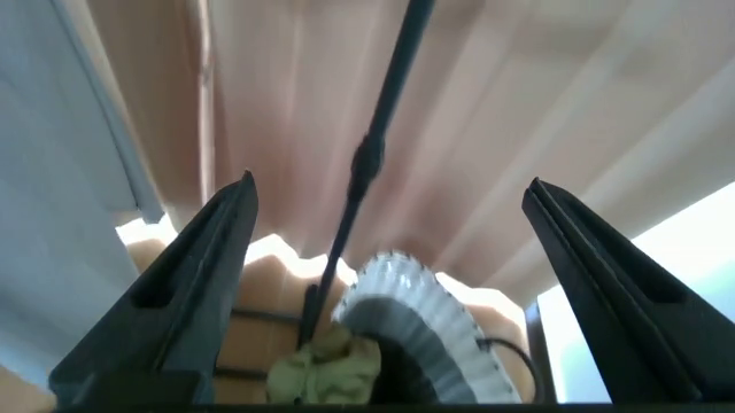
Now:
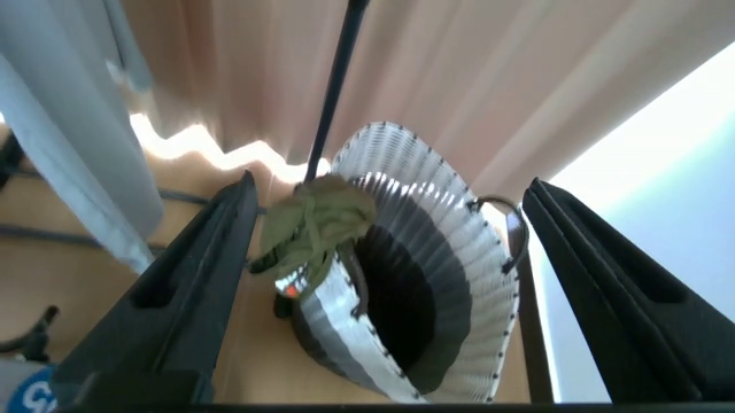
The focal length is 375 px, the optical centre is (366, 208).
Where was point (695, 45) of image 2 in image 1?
[704, 175]
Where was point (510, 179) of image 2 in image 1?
[524, 275]
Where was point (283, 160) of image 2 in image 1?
[296, 254]
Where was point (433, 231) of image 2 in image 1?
[444, 353]
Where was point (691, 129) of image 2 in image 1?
[709, 250]
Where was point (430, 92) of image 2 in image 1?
[439, 207]
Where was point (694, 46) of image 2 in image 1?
[703, 176]
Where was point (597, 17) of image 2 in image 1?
[603, 152]
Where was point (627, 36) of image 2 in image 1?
[635, 166]
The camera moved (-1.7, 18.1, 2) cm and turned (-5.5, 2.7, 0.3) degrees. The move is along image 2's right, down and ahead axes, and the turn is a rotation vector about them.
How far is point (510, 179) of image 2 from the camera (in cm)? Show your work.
Match in image 1: (524, 275)
Lens distortion: small
Corrected for the turn = (524, 275) rotated by (5.5, -2.7, -0.3) degrees = (502, 237)
Disparity in y = 237 - 179 = 58 px
Pixels from centre = 237 - 208 = 29 px
Depth = (focal length * move down - pixels from centre * move ahead) / disparity = (375 * 18.1 - 29 * 2) / 58 = (6787.5 - 58) / 58 = 6729.5 / 58 = 116.0 cm
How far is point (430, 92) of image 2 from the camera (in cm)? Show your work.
Match in image 1: (439, 207)
Lens distortion: small
Corrected for the turn = (439, 207) rotated by (5.5, -2.7, -0.3) degrees = (421, 171)
Disparity in y = 171 - 92 = 79 px
Pixels from centre = 171 - 208 = -37 px
Depth = (focal length * move down - pixels from centre * move ahead) / disparity = (375 * 18.1 - (-37) * 2) / 79 = (6787.5 - (-74)) / 79 = 6861.5 / 79 = 86.9 cm
